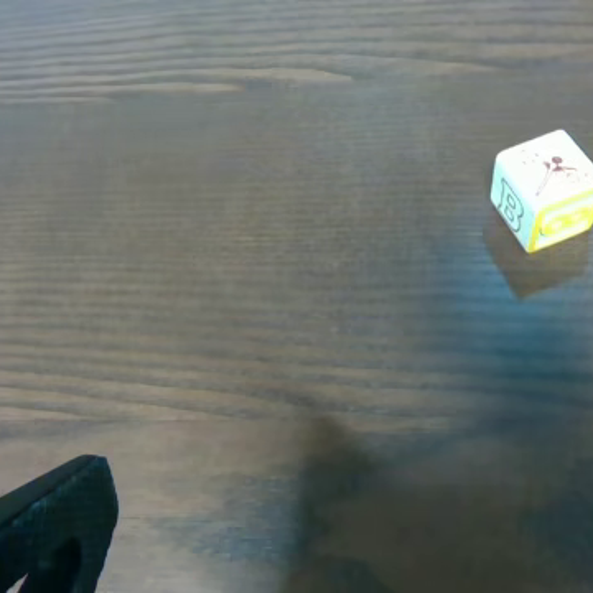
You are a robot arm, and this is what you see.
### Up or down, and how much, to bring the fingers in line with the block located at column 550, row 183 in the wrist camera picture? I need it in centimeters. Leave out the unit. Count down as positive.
-2.4

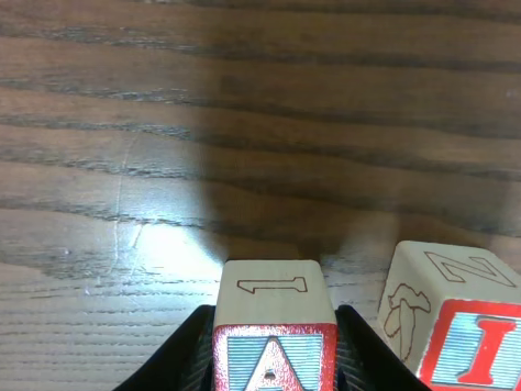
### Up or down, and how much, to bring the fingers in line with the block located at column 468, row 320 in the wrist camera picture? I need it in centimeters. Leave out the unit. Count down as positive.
-1.0

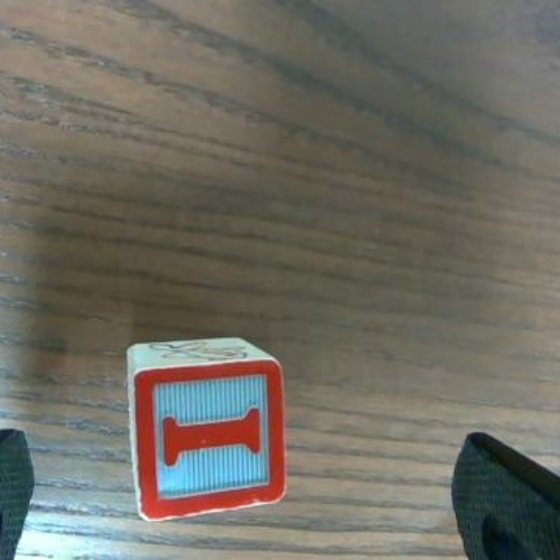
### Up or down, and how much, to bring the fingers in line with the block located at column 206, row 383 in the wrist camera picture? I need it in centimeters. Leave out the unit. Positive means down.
-1.2

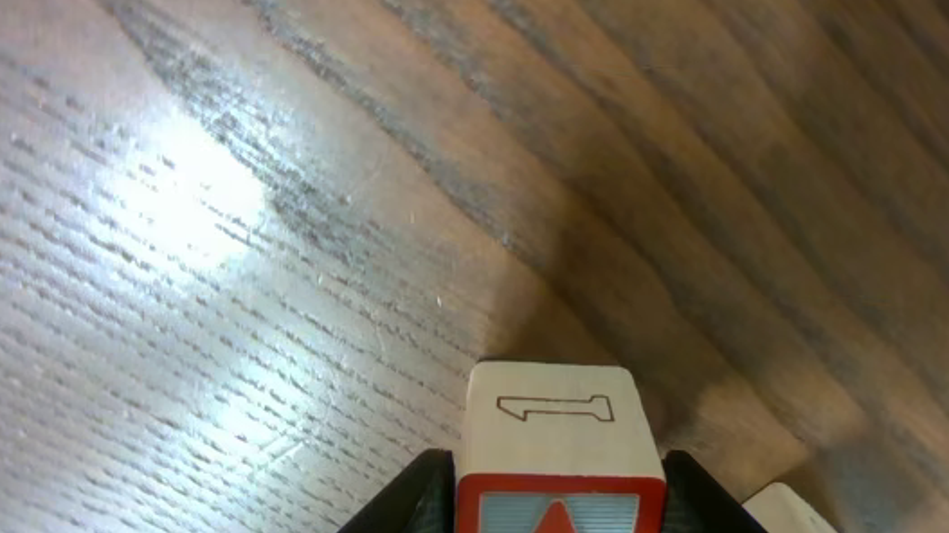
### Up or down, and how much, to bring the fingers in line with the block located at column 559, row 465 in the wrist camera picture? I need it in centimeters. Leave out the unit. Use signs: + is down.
-1.2

